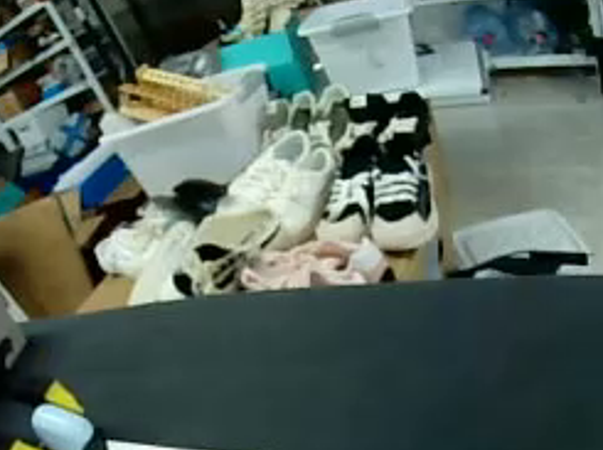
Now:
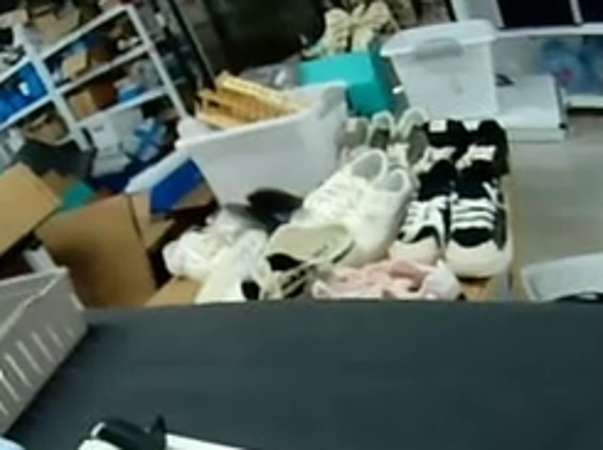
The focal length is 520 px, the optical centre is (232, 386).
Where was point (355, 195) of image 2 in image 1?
[279, 178]
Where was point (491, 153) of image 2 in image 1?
[412, 125]
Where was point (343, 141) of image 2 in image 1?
[265, 124]
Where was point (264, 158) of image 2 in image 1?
[187, 148]
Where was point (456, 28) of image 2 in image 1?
[374, 1]
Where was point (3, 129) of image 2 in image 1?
out of view
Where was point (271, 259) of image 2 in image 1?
[200, 250]
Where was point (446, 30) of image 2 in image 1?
[364, 5]
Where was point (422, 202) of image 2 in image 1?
[345, 180]
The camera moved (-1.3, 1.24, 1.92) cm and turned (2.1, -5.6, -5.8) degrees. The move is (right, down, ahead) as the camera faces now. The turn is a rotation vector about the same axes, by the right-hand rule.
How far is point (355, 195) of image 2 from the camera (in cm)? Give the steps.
In image 1: (279, 178)
Lens distortion: too large to triangulate
Depth ≈ 92.9 cm
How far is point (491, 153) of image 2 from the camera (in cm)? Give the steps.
In image 1: (412, 125)
Lens distortion: too large to triangulate
Depth ≈ 90.1 cm
